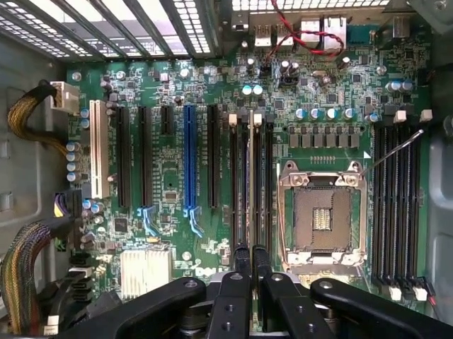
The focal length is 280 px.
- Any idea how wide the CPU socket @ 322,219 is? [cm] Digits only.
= 7.5
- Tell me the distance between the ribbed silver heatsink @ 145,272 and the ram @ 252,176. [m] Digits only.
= 0.129
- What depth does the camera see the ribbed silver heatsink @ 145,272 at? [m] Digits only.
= 0.249
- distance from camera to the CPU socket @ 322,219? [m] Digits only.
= 0.244
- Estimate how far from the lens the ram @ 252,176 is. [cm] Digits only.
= 24.2
